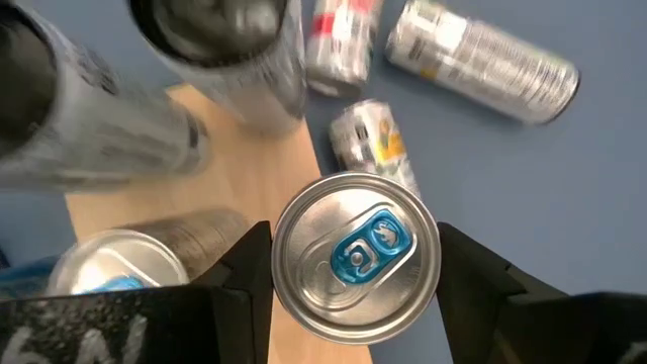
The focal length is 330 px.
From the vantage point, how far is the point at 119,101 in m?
0.13

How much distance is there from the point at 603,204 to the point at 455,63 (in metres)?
0.22

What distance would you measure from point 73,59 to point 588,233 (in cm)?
41.8

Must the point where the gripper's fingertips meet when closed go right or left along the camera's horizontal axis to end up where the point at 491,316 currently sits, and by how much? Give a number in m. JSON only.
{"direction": "right", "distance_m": 0.025}

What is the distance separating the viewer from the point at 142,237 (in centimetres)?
12.3

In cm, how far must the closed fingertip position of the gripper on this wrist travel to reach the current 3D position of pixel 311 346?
20.3

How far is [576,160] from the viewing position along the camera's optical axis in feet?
1.06

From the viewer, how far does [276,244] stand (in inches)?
3.61

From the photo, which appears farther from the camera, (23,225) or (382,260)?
(23,225)

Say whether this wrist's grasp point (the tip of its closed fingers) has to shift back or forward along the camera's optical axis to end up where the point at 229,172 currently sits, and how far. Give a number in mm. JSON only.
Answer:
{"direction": "forward", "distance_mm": 154}

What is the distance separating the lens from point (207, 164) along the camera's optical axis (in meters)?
0.26

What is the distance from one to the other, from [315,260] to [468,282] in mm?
42

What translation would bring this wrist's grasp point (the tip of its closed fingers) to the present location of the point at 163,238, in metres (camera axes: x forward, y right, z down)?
(0.019, -0.076, 0.004)

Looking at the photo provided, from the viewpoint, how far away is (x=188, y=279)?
126 millimetres

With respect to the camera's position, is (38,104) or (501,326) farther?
(38,104)

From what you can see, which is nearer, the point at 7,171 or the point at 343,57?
the point at 7,171

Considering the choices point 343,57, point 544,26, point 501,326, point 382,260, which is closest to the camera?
point 501,326

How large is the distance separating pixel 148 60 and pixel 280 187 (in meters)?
0.17

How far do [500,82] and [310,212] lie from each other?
23.9 centimetres

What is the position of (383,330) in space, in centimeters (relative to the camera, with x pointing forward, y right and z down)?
(9.5, 1.6, 4.3)

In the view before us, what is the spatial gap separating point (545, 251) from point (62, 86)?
1.260 feet

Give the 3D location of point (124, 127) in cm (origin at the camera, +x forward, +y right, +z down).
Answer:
(13.9, -8.7, -2.3)

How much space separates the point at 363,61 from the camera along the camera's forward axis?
0.852 feet

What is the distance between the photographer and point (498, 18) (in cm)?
31.4

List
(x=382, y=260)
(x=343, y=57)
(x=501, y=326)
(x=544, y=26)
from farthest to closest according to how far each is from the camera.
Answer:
(x=544, y=26)
(x=343, y=57)
(x=382, y=260)
(x=501, y=326)

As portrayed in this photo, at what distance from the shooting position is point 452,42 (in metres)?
0.26

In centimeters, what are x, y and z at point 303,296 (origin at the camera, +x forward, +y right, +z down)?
(9.6, -0.7, 3.4)
